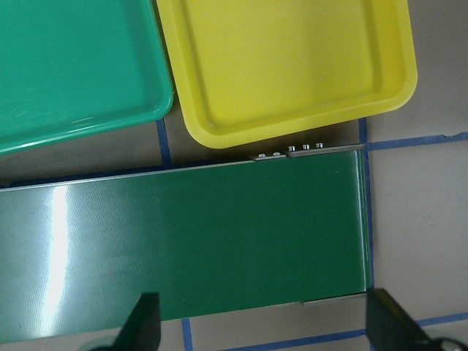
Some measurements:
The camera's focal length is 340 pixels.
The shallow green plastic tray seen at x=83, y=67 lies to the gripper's left.
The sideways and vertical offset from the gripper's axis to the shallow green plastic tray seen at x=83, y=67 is 17.9 cm left and 15.2 cm up.
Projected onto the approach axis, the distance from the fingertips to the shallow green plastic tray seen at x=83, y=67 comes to 22.9 cm.
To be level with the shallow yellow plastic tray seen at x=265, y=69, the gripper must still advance 24.8 cm.
